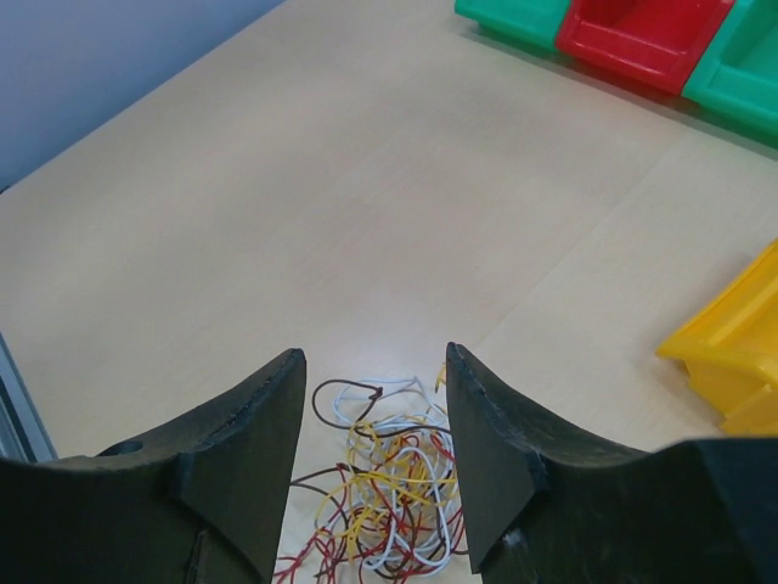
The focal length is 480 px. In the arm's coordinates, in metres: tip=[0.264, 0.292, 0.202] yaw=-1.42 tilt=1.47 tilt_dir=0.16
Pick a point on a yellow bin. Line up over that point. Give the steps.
Yellow bin: pixel (744, 329)
Going straight down, the gripper lands at: (436, 486)
Gap right in the picture ≈ 0.187 m
Gap up in the picture ≈ 0.069 m
Picture right, in the arm's axes = (cos(yaw), sin(yaw)) = (cos(-1.42), sin(-1.42)) = (0.150, -0.989)
Picture up, in the arm's axes = (-sin(yaw), cos(yaw)) = (0.989, 0.150)
Move = gap right · picture right + gap up · picture up = 0.187 · (0.150, -0.989) + 0.069 · (0.989, 0.150) = (0.096, -0.175) m
Target = tip + move = (0.264, 0.292) + (0.096, -0.175) = (0.360, 0.117) m
Distance to move = √(0.096² + (-0.175)²) = 0.200 m
Already lined up (within 0.02 m)? 0.200 ≥ 0.02, so no
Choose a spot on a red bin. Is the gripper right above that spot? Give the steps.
Red bin: pixel (614, 41)
Going straight down, the gripper lands at: (436, 486)
Gap right in the picture ≈ 0.182 m
Gap up in the picture ≈ 0.339 m
Picture right, in the arm's axes = (cos(yaw), sin(yaw)) = (cos(-1.42), sin(-1.42)) = (0.150, -0.989)
Picture up, in the arm's axes = (-sin(yaw), cos(yaw)) = (0.989, 0.150)
Move = gap right · picture right + gap up · picture up = 0.182 · (0.150, -0.989) + 0.339 · (0.989, 0.150) = (0.363, -0.129) m
Target = tip + move = (0.264, 0.292) + (0.363, -0.129) = (0.627, 0.163) m
Distance to move = √(0.363² + (-0.129)²) = 0.385 m
Lined up (within 0.02 m)? 0.385 ≥ 0.02, so no
